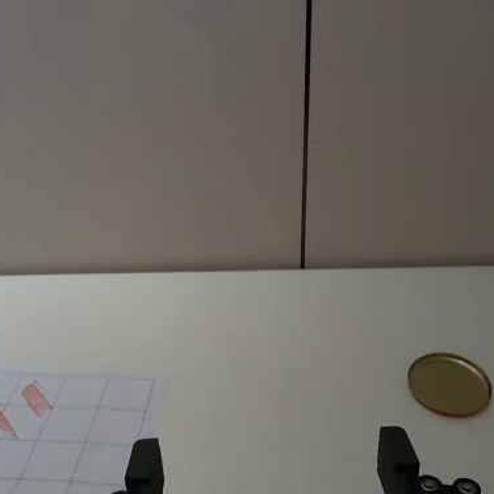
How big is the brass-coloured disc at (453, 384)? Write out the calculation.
Physical size ≈ 6.3 cm
Opposite edges: (407, 384), (490, 384)
Apparent size = 490 - 407 = 83 px
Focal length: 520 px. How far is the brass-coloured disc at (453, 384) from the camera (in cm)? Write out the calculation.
Distance from the camera = focal length * physical size / apparent size = 520 * 6.3 / 83 = 39.5 cm
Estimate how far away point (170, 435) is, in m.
0.382
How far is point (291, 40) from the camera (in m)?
0.370
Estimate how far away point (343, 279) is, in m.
0.490
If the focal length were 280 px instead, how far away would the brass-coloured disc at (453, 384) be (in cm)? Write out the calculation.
Distance from the camera = focal length * physical size / apparent size = 280 * 6.3 / 83 = 21.3 cm
